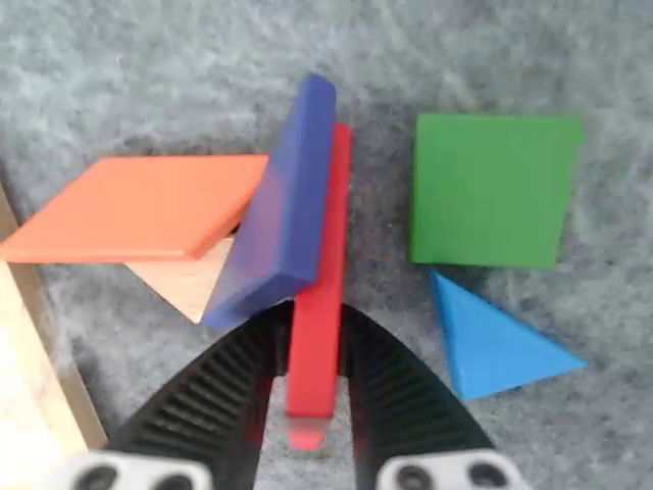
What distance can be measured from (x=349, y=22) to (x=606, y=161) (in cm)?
7.0

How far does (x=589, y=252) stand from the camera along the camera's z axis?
119 millimetres

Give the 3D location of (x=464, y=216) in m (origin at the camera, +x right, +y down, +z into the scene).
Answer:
(0.034, -0.005, 0.109)

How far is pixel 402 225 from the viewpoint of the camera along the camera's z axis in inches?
4.77

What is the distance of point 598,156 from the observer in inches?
4.42

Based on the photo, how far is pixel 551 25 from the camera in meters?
0.106

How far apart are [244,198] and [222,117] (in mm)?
25

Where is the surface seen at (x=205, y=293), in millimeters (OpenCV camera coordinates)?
(-31, 14, 123)

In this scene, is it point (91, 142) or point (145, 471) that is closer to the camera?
point (145, 471)

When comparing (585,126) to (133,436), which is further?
(585,126)

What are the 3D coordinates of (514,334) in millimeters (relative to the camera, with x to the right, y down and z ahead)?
(48, 23, 115)

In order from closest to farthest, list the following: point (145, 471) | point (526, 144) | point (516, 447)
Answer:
point (145, 471) < point (526, 144) < point (516, 447)

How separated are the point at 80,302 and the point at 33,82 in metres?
0.060

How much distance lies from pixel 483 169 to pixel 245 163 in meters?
0.055

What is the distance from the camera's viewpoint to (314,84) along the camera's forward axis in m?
0.096

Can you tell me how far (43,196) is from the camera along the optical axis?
0.415ft

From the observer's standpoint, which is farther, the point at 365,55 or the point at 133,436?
the point at 365,55

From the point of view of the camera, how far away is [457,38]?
108mm

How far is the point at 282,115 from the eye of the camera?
116 millimetres

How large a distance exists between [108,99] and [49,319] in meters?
0.063

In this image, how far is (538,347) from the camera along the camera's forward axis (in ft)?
0.379

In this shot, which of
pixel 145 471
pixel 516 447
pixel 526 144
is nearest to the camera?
pixel 145 471
